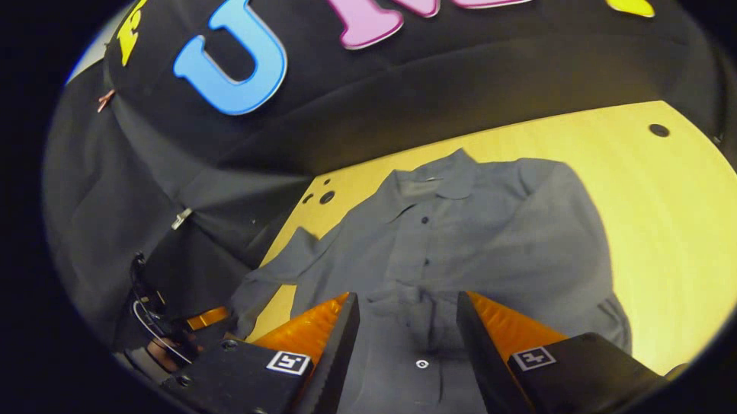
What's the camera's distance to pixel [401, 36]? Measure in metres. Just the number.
0.317
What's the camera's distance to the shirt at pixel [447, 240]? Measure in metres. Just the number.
0.367
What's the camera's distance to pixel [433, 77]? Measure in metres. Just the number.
0.392
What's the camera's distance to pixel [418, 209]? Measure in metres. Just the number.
0.464
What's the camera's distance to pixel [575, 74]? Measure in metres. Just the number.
0.283
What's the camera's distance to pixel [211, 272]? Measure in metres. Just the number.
0.858
